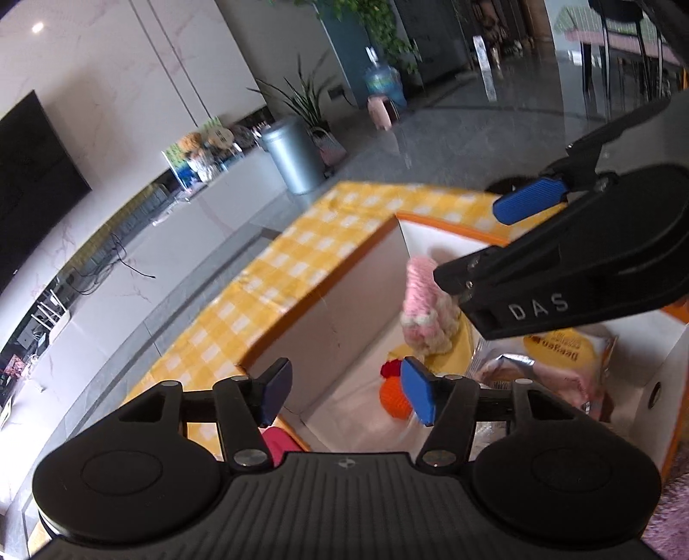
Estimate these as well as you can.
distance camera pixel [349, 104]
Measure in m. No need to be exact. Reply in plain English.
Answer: 2.2 m.
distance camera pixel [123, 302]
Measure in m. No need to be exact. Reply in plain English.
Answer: 1.3 m.
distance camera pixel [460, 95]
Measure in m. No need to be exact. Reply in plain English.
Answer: 2.1 m.
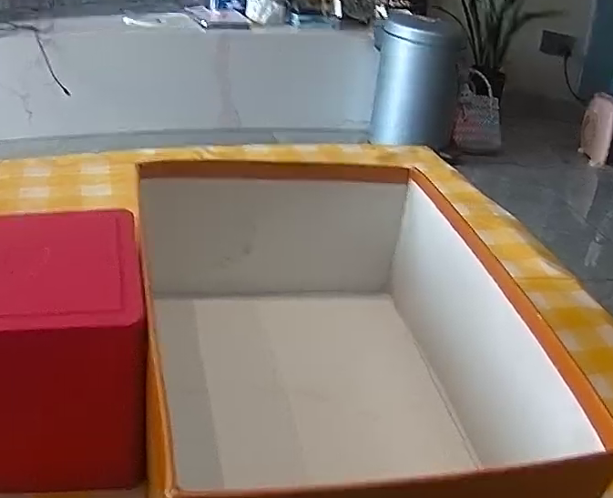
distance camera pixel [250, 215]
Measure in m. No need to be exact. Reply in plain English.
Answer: 0.5 m.
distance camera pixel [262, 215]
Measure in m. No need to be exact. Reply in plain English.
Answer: 0.5 m.
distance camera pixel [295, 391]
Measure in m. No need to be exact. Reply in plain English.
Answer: 0.4 m.
